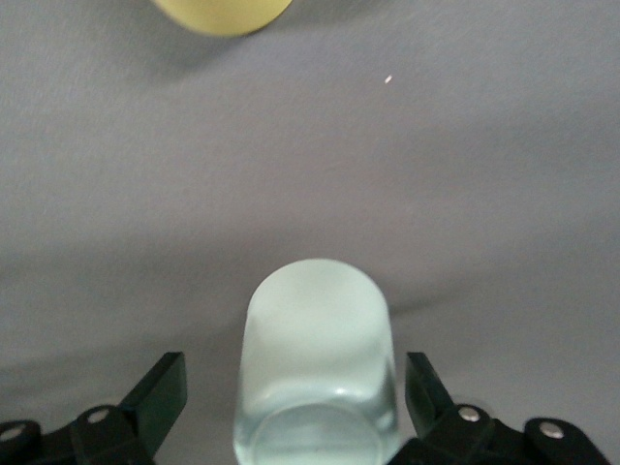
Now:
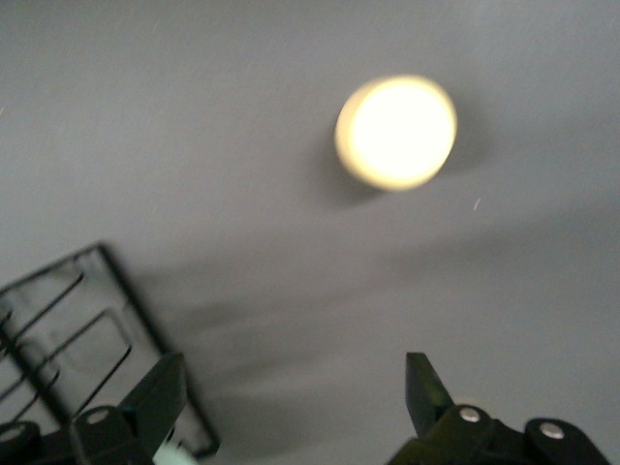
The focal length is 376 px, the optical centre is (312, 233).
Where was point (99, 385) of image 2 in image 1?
out of view
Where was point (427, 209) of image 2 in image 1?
[307, 89]
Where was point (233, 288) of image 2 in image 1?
out of view
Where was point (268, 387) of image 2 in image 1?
[73, 394]
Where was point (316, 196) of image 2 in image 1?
[108, 59]
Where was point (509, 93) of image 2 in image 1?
out of view
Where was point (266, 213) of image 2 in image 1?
[23, 91]
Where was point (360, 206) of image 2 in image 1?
[189, 81]
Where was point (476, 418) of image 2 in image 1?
on the gripper
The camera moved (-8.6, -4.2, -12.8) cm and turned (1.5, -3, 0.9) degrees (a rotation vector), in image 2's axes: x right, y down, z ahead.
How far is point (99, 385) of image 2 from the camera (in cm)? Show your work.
In image 1: out of view, so can't triangulate
Estimated depth ≈ 35.4 cm
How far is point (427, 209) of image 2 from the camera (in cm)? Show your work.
In image 1: (307, 89)
Lens distortion: small
Without the rotation = (307, 89) rotated by (-1.5, 3, -0.9) degrees = (324, 100)
Shift in y = 100 − 209 = -109 px
Pixels from centre = 100 − 233 = -133 px
Depth = (focal length × move down − pixels from centre × move ahead) / shift = (376 × (-4.2) − (-133) × (-12.8)) / (-109) = (-1579.2 − 1702.4) / (-109) = -3281.6 / (-109) = 30.1 cm
